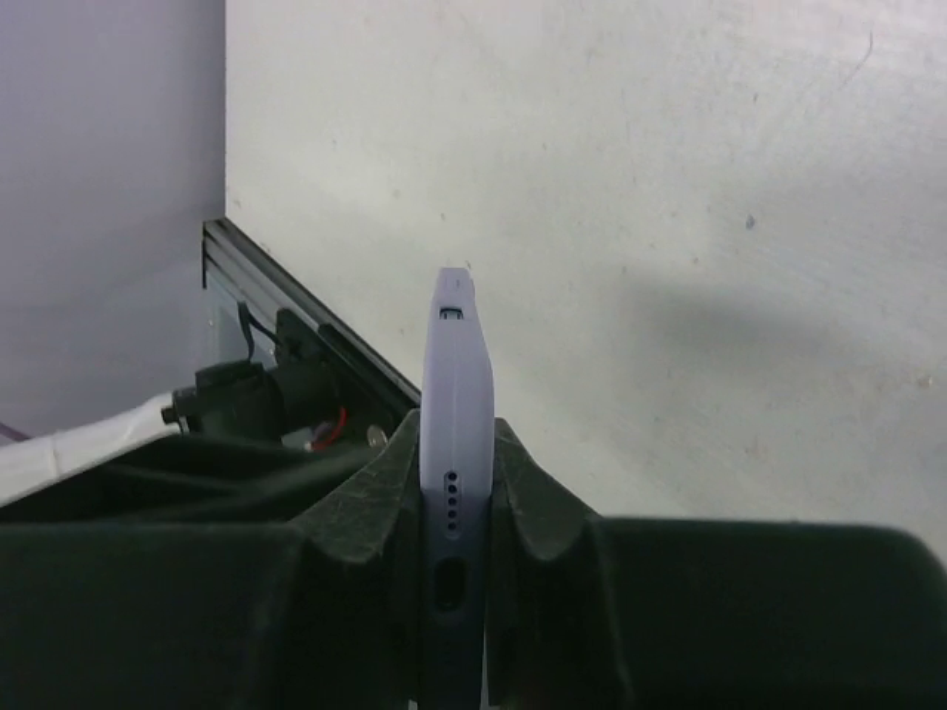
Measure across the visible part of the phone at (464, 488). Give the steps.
Real size ≈ 1.1 cm
Endpoints: (420, 488), (490, 488)
Size in the image = 490 - 420 = 70 px
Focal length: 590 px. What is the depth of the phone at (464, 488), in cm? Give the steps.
Depth = focal length * real size / size in the image = 590 * 1.1 / 70 = 9.3 cm
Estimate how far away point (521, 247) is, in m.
0.358
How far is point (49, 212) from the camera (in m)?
0.581
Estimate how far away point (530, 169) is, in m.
0.340
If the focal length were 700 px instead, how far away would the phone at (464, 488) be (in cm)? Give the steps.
Depth = focal length * real size / size in the image = 700 * 1.1 / 70 = 11.0 cm
